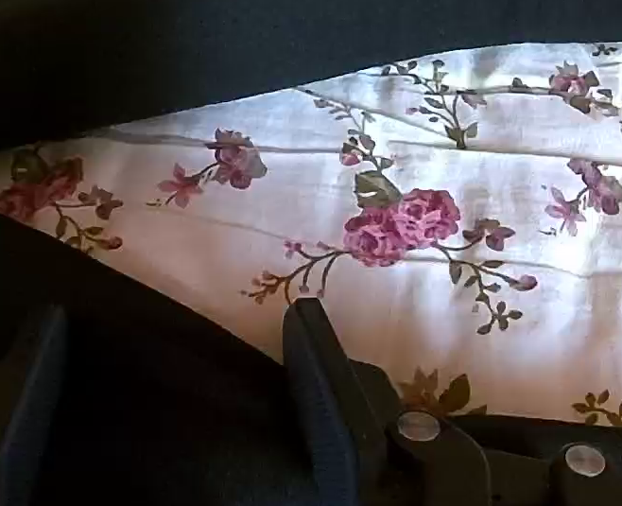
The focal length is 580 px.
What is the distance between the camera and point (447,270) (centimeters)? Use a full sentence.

The camera sees point (447,270) at a depth of 13.3 cm.

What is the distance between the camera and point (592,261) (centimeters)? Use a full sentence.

The camera sees point (592,261) at a depth of 13.2 cm.

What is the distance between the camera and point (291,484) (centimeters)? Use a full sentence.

The camera sees point (291,484) at a depth of 10.2 cm.

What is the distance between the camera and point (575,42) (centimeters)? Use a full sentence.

The camera sees point (575,42) at a depth of 17.1 cm.

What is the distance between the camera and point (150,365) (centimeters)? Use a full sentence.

The camera sees point (150,365) at a depth of 11.6 cm.

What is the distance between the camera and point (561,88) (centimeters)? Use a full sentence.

The camera sees point (561,88) at a depth of 16.3 cm.

